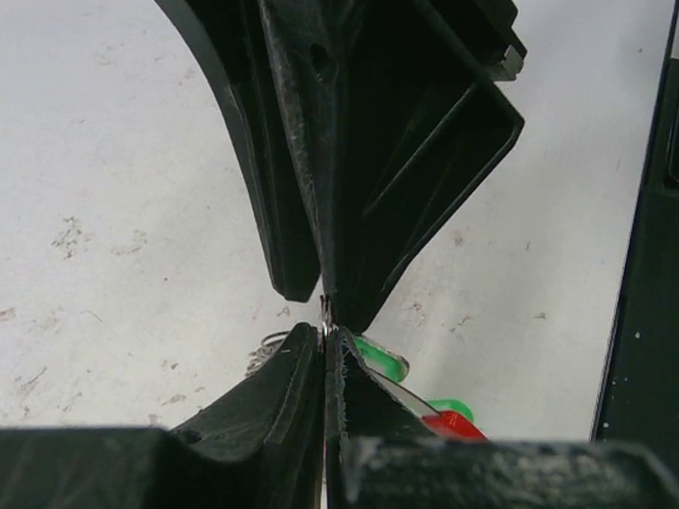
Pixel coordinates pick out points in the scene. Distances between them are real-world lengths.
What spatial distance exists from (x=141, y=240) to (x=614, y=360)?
0.990 ft

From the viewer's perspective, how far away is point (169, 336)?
1.064 ft

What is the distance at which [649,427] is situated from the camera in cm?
26.6

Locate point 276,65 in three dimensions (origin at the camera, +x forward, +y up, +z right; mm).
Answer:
(143, 49, -17)

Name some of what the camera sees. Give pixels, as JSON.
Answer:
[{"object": "ring", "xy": [326, 332]}]

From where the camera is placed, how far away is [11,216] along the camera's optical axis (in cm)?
39.7

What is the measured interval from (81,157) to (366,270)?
34.7 centimetres

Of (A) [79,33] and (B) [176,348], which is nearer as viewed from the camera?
(B) [176,348]

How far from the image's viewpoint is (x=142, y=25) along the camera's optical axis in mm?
534

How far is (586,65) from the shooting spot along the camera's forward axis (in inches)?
17.17

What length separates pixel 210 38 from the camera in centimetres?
15.0

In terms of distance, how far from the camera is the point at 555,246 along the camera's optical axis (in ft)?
1.10

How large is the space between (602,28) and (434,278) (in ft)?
0.97

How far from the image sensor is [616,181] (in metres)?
0.36

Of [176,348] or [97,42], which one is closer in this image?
[176,348]

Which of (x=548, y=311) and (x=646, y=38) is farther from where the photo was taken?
(x=646, y=38)

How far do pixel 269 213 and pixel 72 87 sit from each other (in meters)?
0.40

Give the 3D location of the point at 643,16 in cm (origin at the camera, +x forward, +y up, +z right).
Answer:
(46.8, 20.4, 26.1)
